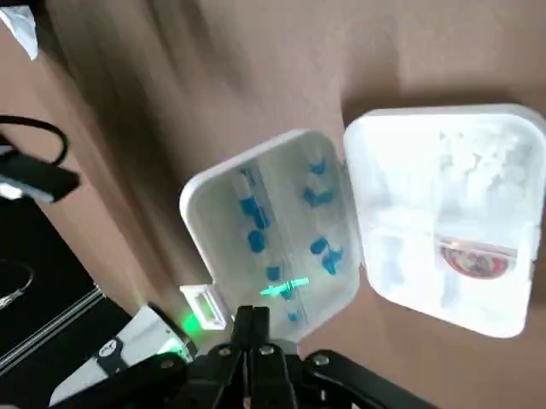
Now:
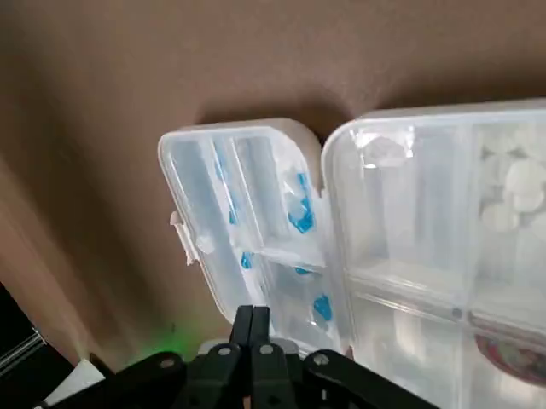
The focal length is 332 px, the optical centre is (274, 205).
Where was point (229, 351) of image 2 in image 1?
on the gripper
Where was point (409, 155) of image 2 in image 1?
[401, 136]
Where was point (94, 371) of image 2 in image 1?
[152, 317]
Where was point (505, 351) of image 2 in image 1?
[461, 259]
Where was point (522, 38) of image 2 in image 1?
[465, 68]
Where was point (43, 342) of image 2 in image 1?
[102, 296]
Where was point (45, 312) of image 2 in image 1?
[108, 268]
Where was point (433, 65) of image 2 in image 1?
[417, 79]
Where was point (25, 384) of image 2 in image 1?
[91, 329]
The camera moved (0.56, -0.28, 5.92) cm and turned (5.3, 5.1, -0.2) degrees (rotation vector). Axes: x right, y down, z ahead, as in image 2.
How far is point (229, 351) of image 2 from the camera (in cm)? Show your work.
In image 1: it moves with the camera, so can't triangulate
Depth ≈ 10.8 cm
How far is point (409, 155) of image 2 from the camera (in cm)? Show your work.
In image 1: (401, 136)
Lens distortion: small
Corrected for the turn = (401, 136) rotated by (-5.3, -5.1, 0.2) degrees = (367, 169)
Disparity in x = 367 − 409 = -42 px
Pixels from centre = 367 − 274 = 93 px
Depth = (focal length × move right − pixels from centre × move ahead) / disparity = (332 × 0.56 − 93 × 5.92) / (-42) = (185.92 − 550.56) / (-42) = -364.64 / (-42) = 8.7 cm
